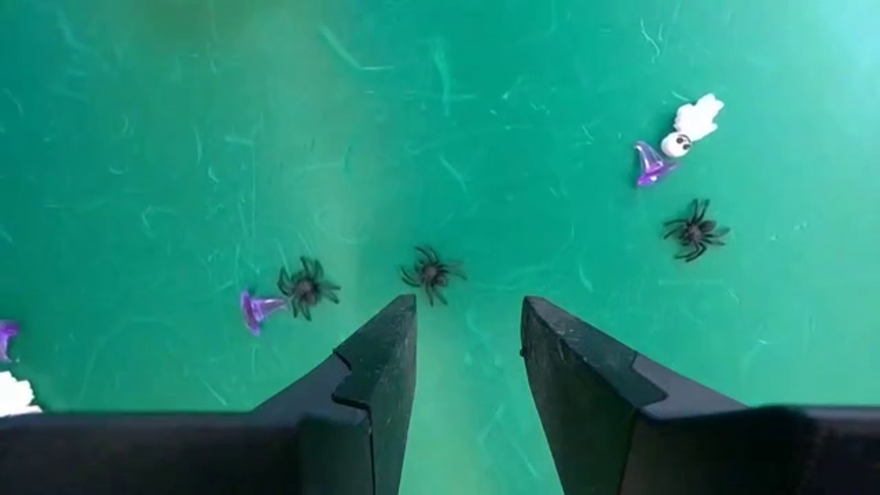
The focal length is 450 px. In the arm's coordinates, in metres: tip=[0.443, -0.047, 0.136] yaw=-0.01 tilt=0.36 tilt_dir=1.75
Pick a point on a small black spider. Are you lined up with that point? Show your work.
Small black spider: at (433, 272)
Spot straight below the gripper: (474, 280)
Offset right in the image: about -0.022 m
Offset up in the image: about 0.004 m
Image right, in the arm's axes = (cos(yaw), sin(yaw)) = (cos(-0.01), sin(-0.01)) = (1.000, -0.010)
Image up, in the arm's axes = (-sin(yaw), cos(yaw)) = (0.010, 1.000)
Move = offset right * image right + offset up * image up = -0.022 * (1.000, -0.010) + 0.004 * (0.010, 1.000) = (-0.022, 0.004) m
Goal = tip + move = (0.443, -0.047) + (-0.022, 0.004) = (0.421, -0.043) m
Length of the move = sqrt((-0.022)^2 + 0.004^2) = 0.022 m
Lined up (within 0.02 m)? 0.022 >= 0.02, so no
